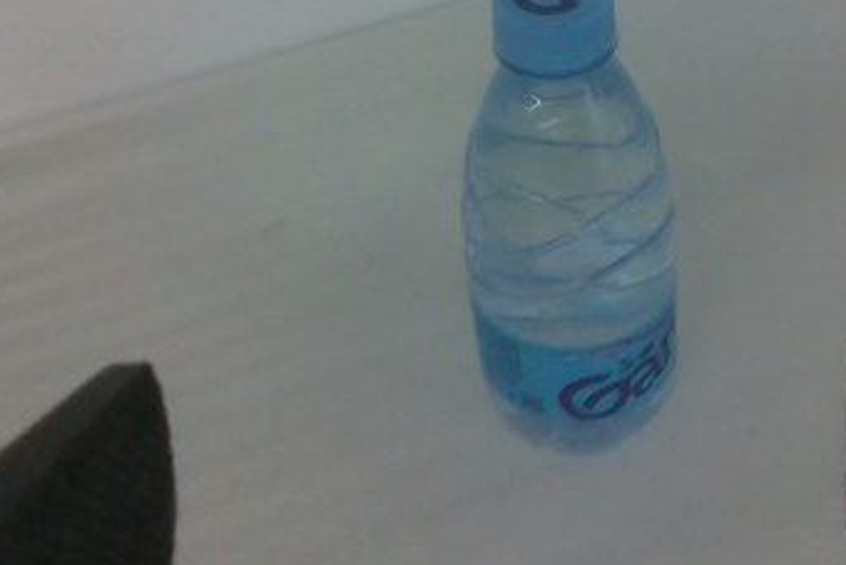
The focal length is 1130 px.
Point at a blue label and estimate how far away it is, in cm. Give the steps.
Pixel: (563, 382)
Edges: (484, 368), (671, 363)
Size in pixels = sqrt((671 - 484)**2 + (368 - 363)**2) = 187 px
Physical size ~ 6.0 cm
Distance = focal length * physical size / size in pixels = 1130 * 6.0 / 187 = 36.3 cm
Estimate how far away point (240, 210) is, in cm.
49.4
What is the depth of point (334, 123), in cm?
53.8
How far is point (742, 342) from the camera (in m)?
0.412
